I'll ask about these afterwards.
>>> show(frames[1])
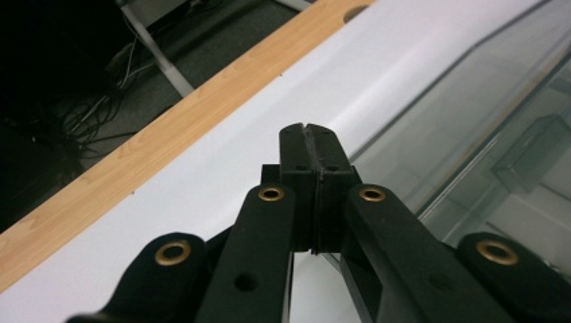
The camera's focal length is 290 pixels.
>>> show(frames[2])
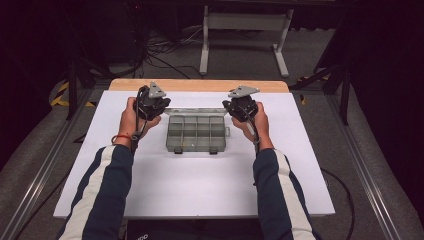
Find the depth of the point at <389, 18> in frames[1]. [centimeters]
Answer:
33.9 centimetres
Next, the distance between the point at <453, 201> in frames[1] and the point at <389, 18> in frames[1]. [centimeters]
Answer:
23.5 centimetres
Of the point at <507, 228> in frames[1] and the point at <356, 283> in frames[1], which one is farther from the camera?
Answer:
the point at <507, 228> in frames[1]
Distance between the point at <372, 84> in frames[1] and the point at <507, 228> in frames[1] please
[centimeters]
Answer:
16.9 centimetres
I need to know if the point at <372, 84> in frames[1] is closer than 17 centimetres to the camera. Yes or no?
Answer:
no
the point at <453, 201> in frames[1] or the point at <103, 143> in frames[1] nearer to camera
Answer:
the point at <453, 201> in frames[1]
